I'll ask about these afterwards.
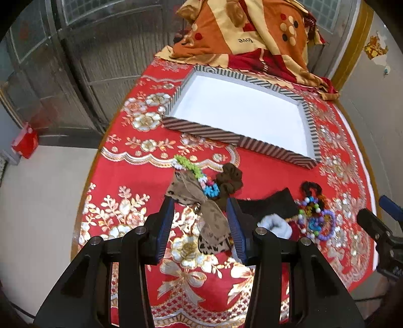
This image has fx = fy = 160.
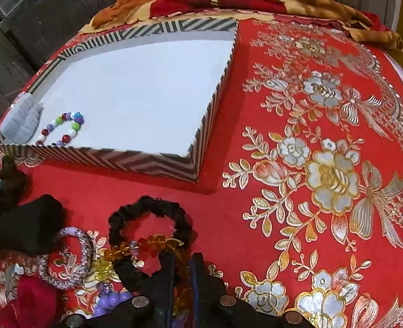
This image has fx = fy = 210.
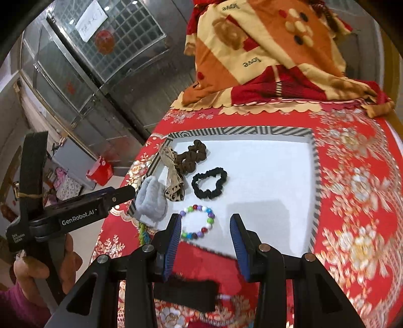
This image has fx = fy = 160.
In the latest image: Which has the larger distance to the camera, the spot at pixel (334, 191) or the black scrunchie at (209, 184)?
The black scrunchie at (209, 184)
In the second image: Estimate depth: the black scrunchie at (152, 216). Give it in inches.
5.8 inches
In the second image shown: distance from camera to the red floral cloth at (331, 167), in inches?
5.8 inches
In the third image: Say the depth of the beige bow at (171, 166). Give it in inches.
12.2 inches
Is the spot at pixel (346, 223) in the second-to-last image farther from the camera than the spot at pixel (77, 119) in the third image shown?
No
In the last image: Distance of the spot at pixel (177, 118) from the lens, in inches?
19.5 inches
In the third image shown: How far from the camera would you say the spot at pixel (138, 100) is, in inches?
35.5 inches
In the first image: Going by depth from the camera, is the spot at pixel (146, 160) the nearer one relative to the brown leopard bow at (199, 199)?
No
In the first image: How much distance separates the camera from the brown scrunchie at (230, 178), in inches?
8.8 inches
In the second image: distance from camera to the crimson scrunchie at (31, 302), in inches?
3.9 inches
